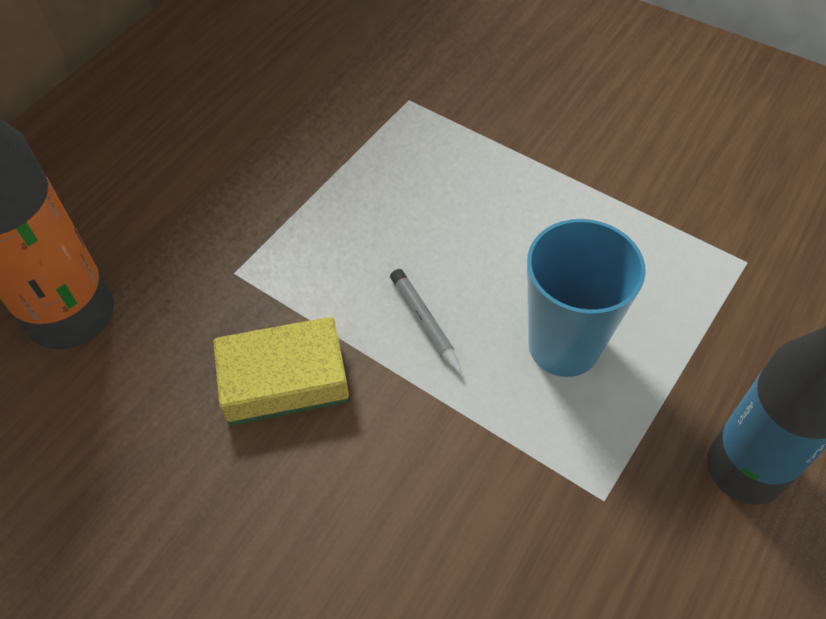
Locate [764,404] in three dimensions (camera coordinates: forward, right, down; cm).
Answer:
(52.8, 22.4, 6.0)

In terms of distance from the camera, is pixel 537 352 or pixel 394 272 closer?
pixel 537 352

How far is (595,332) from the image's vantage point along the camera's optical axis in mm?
603

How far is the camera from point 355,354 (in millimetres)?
690

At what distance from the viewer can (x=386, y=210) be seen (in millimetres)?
775

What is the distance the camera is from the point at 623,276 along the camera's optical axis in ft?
2.06

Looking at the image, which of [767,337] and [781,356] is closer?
[781,356]

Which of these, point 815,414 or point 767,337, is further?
point 767,337

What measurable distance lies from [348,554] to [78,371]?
275 millimetres

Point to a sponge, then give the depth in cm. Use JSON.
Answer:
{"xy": [280, 371], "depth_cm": 64.3}

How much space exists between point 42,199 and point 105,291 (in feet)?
0.43

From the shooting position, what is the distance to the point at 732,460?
588 mm

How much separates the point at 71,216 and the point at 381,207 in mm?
291

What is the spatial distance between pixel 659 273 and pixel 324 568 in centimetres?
38.1

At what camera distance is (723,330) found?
2.292 feet

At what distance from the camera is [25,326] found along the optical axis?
0.68 meters

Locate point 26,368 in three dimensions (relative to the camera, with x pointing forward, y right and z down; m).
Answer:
(0.687, -0.320, 0.049)

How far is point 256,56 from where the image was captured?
35.36 inches
